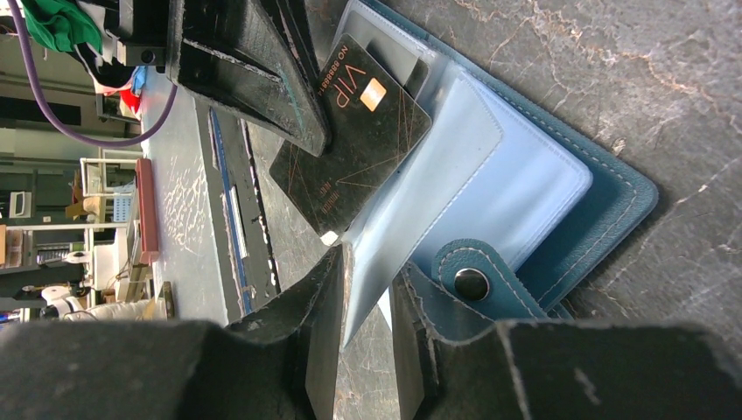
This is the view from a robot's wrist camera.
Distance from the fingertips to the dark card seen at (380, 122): 5 centimetres.
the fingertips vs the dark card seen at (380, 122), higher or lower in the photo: Lower.
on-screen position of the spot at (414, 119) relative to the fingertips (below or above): Above.
